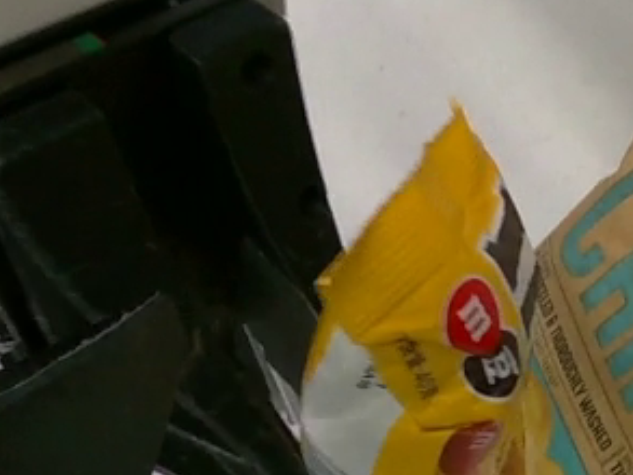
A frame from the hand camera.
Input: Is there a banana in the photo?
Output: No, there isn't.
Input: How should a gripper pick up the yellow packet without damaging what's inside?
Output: Pinch its crimped top edge gently.
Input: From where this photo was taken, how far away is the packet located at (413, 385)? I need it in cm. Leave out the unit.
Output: 14.2
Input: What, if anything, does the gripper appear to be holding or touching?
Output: The dark gripper seems to be right beside or touching the yellow packet, but a firm grasp can't be confirmed.
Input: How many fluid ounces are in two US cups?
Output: There are 16 US fluid ounces in two US cups.
